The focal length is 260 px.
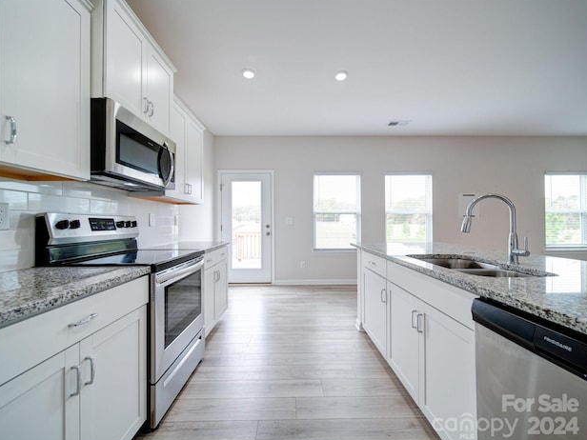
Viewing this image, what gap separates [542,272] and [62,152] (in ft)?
7.44

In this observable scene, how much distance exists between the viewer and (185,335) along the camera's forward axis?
173 cm

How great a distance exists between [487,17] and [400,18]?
0.68 m

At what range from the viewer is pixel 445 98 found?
132 inches

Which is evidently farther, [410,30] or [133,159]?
[410,30]

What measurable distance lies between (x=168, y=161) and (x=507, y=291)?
2.17m

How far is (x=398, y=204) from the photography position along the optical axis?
484 cm

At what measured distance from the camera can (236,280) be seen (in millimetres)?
4706

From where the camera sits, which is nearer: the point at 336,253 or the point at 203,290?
the point at 203,290

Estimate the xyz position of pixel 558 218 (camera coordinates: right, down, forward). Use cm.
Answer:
(499, -2, 488)

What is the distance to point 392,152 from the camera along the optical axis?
4805 millimetres

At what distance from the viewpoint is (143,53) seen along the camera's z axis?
1.76m

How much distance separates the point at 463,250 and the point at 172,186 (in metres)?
2.40

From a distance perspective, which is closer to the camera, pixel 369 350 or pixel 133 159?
pixel 133 159

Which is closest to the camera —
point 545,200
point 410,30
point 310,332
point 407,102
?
point 410,30

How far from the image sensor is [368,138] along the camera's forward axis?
15.7 ft

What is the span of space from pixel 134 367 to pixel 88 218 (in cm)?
99

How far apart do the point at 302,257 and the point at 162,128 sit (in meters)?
3.25

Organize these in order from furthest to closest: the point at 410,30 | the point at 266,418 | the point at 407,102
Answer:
the point at 407,102 > the point at 410,30 > the point at 266,418

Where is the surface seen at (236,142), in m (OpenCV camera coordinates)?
(-1.03, -1.40, 4.76)

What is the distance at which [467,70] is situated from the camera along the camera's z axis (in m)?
2.73

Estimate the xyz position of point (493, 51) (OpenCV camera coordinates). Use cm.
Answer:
(187, -157, 244)

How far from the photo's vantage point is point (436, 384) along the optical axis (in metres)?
1.23
